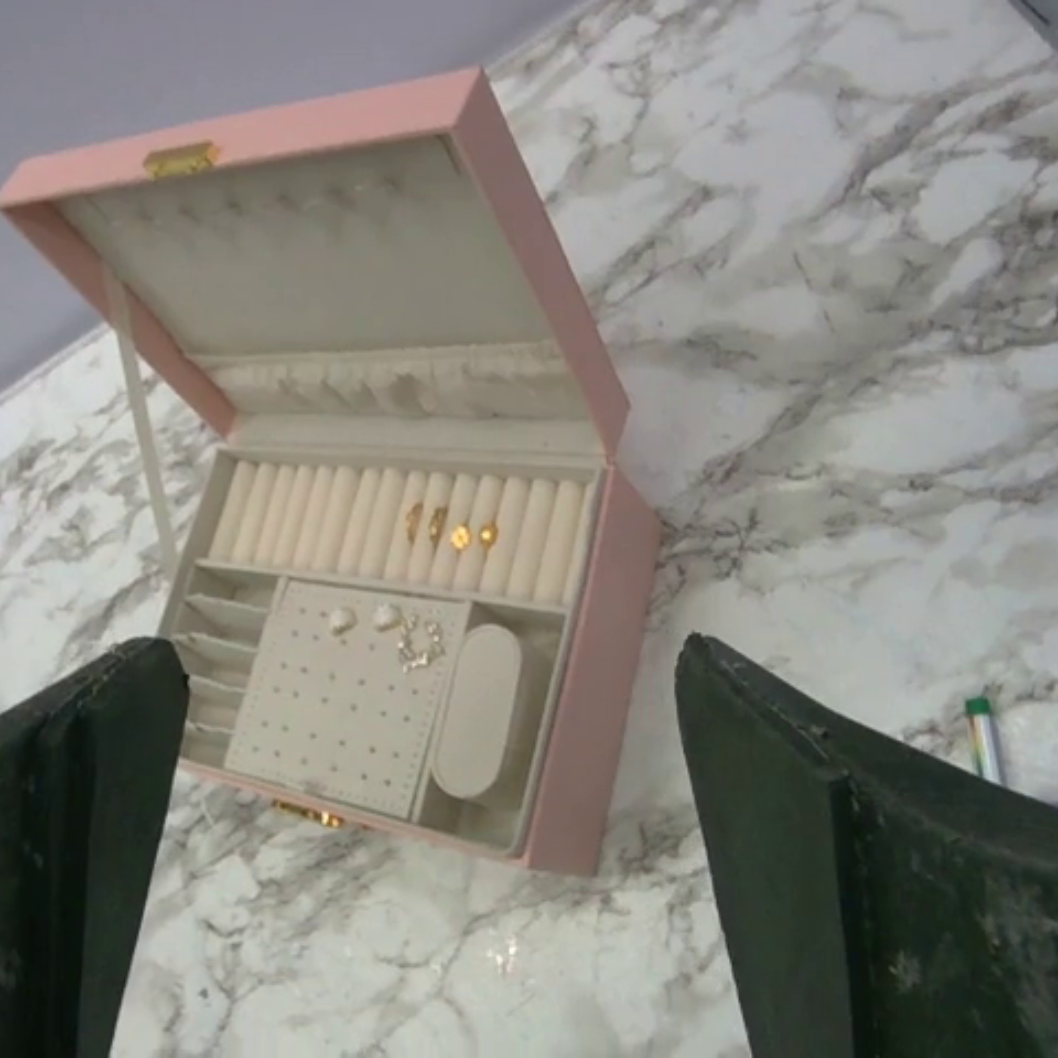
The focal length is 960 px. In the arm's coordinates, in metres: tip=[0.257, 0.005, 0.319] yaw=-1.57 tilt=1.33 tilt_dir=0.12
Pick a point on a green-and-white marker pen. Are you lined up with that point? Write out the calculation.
Green-and-white marker pen: at (981, 726)
Spot straight below the gripper: (789, 851)
Offset right in the image ≈ 0.082 m
Offset up in the image ≈ 0.042 m
Image right, in the arm's axes = (cos(yaw), sin(yaw)) = (cos(-1.57), sin(-1.57)) = (0.001, -1.000)
Image up, in the arm's axes = (-sin(yaw), cos(yaw)) = (1.000, 0.001)
Move = offset right × image right + offset up × image up = 0.082 × (0.001, -1.000) + 0.042 × (1.000, 0.001) = (0.042, -0.082) m
Target = tip + move = (0.257, 0.005) + (0.042, -0.082) = (0.299, -0.077) m
Distance to move = √(0.042² + (-0.082)²) = 0.092 m
Lined up (within 0.02 m)? 0.092 ≥ 0.02, so no
